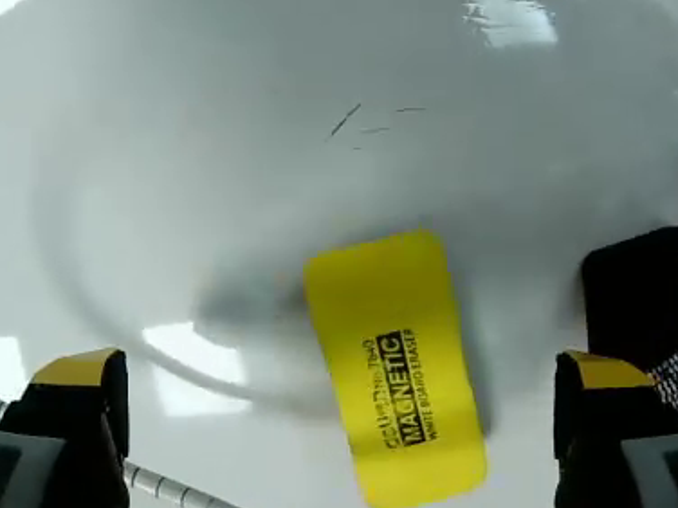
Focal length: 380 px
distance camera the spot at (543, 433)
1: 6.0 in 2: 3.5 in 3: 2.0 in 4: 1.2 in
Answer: 1: 6.0 in
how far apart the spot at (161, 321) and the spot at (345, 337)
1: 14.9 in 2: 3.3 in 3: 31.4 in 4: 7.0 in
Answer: 2: 3.3 in
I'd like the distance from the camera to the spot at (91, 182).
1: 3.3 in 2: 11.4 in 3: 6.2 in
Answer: 3: 6.2 in
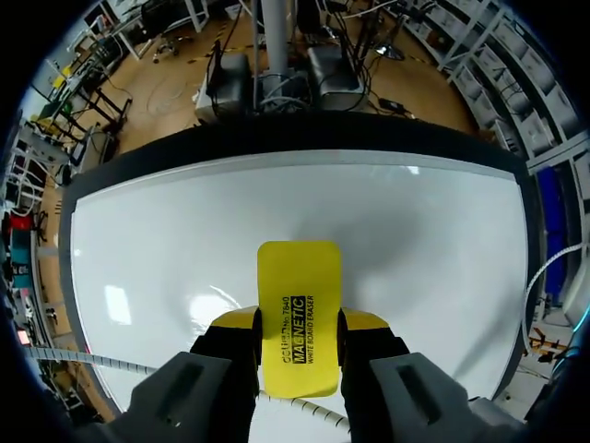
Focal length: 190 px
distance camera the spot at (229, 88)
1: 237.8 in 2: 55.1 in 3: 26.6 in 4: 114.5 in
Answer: 3: 26.6 in
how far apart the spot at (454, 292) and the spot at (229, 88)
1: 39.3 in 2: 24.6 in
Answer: 1: 39.3 in
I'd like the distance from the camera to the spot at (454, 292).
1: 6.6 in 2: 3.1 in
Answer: 1: 6.6 in
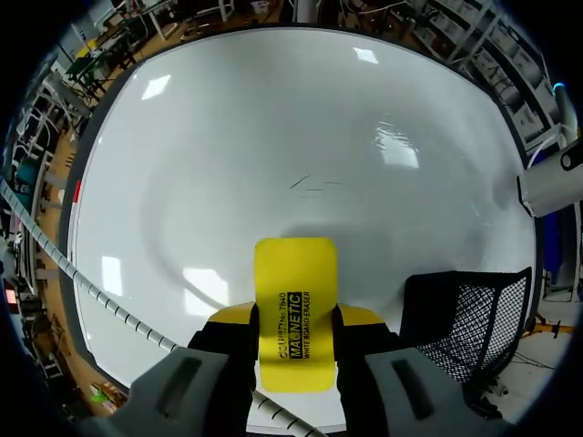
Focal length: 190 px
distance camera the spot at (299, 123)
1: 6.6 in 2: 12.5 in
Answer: 1: 6.6 in
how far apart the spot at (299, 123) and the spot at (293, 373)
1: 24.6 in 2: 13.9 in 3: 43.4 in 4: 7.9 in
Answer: 4: 7.9 in
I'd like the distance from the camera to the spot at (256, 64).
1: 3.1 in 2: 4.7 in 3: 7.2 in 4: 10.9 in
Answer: 3: 7.2 in
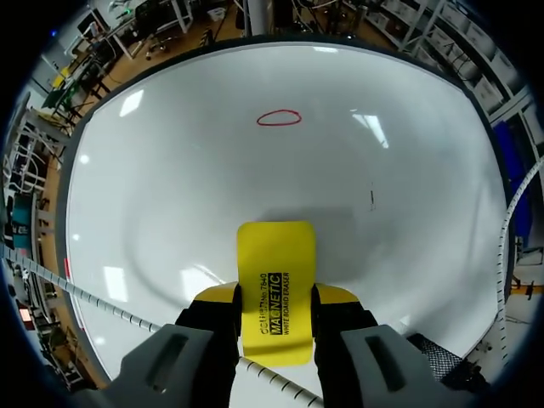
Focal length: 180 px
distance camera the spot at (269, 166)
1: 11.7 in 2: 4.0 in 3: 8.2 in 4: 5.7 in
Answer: 4: 5.7 in
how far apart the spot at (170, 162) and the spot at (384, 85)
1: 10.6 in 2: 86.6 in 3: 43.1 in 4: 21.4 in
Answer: 1: 10.6 in
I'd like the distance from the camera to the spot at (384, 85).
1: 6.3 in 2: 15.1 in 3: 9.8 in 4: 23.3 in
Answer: 1: 6.3 in
